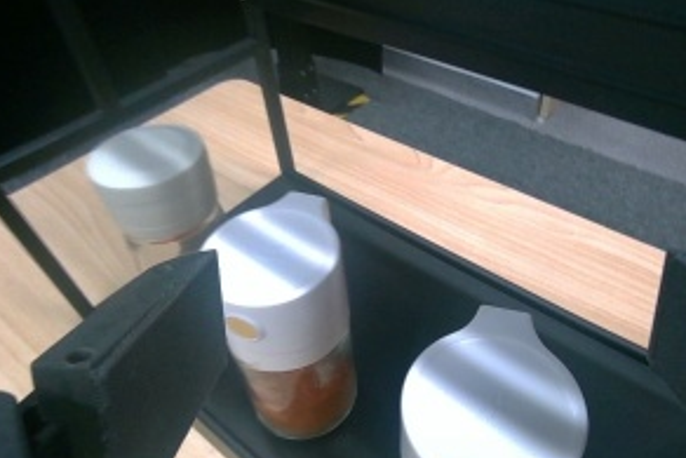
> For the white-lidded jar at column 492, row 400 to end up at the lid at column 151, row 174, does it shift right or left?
Left
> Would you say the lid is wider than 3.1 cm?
Yes
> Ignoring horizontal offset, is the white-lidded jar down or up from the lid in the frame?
Down
